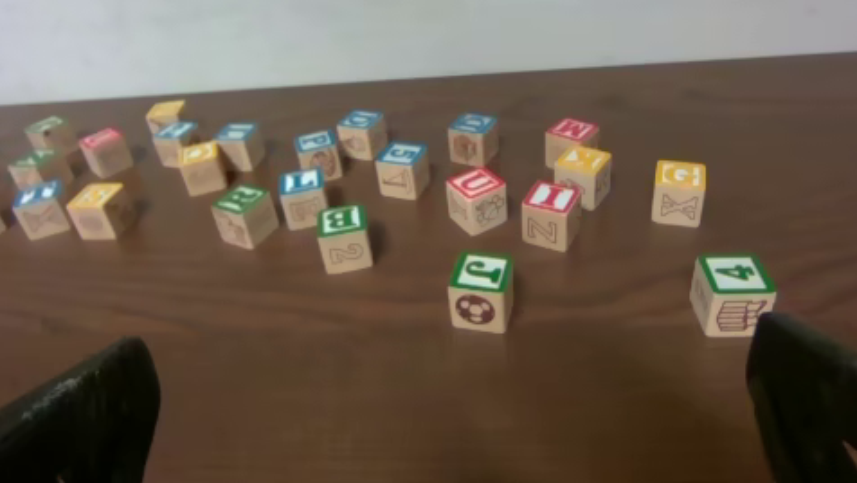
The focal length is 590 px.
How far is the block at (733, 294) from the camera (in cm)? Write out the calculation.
Real size ≈ 4.1 cm
Endpoints: (733, 255), (733, 336)
Size in the image = 336 − 255 = 81 px
Depth = focal length × real size / size in the image = 590 × 4.1 / 81 = 29.9 cm
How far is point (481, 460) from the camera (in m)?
0.255
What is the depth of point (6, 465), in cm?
6.3
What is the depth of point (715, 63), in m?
0.585
